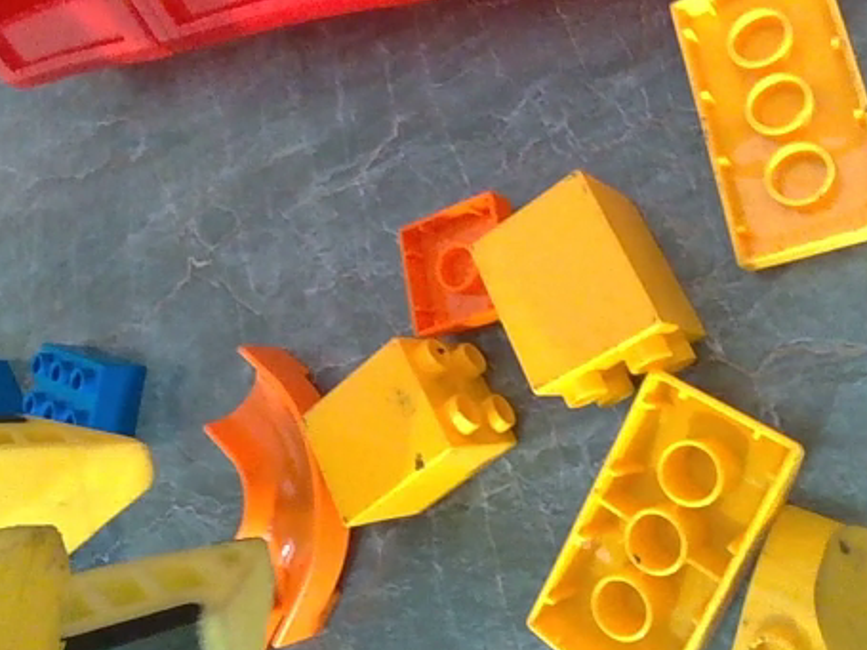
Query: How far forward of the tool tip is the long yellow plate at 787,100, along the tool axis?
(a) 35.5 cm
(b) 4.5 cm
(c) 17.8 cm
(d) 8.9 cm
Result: d
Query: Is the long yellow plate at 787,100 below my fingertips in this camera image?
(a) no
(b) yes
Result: a
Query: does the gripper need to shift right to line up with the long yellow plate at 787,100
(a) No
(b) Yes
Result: b
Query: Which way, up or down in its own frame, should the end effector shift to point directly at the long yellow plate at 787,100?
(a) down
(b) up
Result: b
